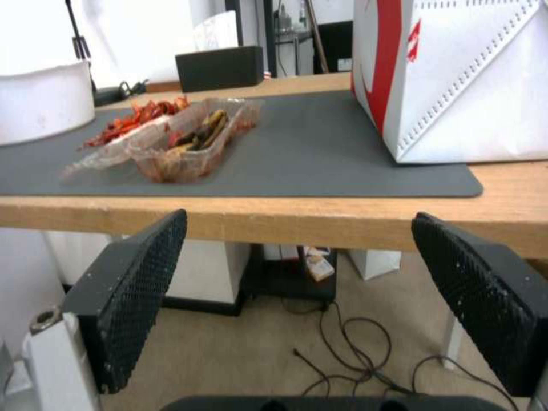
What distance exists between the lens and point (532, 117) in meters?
0.231

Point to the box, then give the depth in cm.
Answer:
(188,137), 32.6 cm

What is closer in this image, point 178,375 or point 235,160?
point 235,160

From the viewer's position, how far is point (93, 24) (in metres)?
0.905

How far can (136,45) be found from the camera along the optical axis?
89.8cm

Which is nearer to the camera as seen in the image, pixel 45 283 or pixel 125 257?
pixel 125 257

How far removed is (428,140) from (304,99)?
0.337m

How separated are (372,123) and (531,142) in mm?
171

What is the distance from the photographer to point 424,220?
11.3cm

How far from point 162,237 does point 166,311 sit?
4.419 feet

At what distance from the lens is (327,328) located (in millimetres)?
1142

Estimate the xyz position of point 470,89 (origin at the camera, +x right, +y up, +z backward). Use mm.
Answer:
(163, 73, -230)

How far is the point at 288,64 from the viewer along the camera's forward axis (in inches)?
72.04

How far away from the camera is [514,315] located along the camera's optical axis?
7.1cm

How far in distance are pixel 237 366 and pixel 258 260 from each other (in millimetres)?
429

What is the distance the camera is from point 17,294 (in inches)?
47.84

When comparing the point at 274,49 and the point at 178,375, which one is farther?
the point at 274,49

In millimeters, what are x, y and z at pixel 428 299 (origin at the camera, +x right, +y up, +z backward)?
(670, -304, -1208)
